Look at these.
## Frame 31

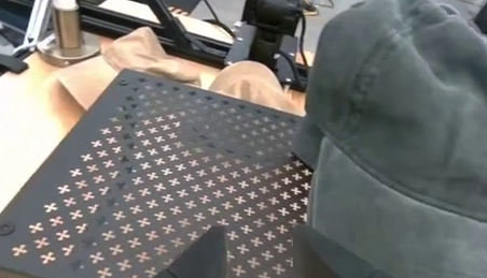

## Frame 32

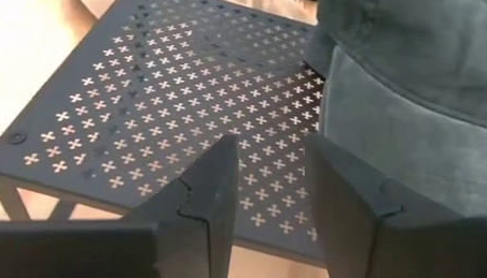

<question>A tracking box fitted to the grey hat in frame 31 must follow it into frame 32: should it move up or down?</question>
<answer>up</answer>
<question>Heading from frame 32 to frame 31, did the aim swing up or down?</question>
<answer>up</answer>
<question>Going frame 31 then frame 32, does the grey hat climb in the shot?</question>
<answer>yes</answer>
